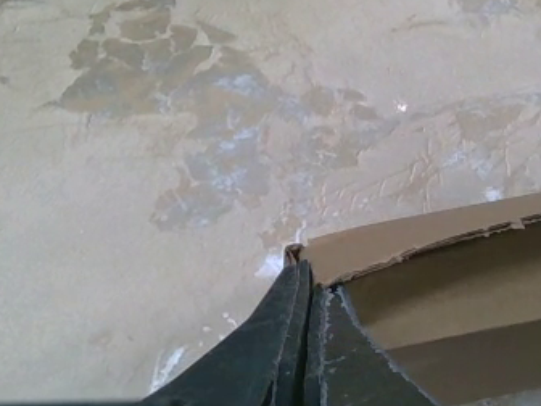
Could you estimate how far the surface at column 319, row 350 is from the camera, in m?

0.097

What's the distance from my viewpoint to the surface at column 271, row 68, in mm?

341

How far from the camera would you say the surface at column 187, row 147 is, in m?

0.321

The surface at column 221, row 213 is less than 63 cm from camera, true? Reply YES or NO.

YES.

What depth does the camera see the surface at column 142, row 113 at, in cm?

33.0

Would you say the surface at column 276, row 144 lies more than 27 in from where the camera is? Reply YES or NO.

NO.

